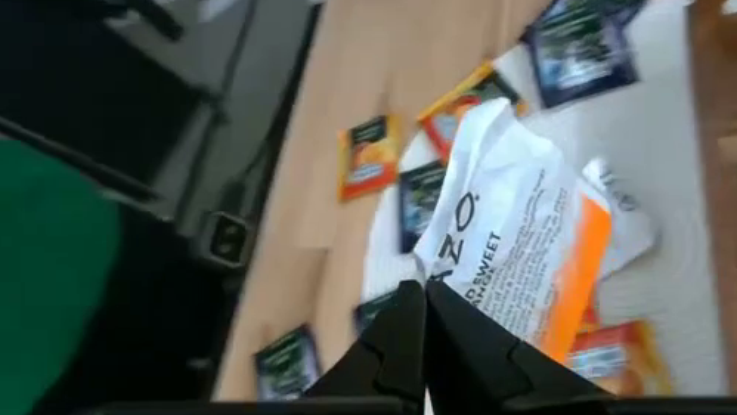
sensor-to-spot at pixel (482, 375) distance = 6.5 centimeters
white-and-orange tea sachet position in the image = (516, 248)
